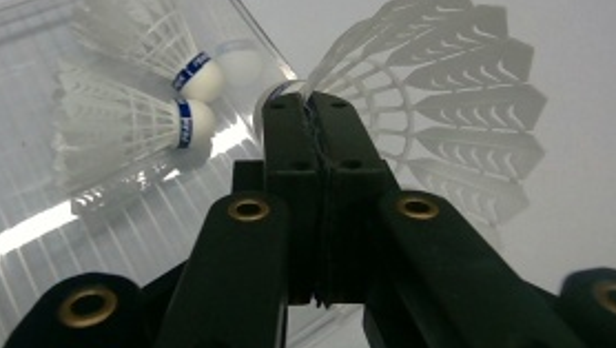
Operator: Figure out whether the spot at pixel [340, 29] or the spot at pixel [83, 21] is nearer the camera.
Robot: the spot at pixel [83, 21]
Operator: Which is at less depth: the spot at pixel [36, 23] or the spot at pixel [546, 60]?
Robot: the spot at pixel [36, 23]
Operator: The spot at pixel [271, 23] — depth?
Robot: 31.2 cm
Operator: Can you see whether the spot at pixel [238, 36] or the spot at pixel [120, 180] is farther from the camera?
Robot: the spot at pixel [238, 36]
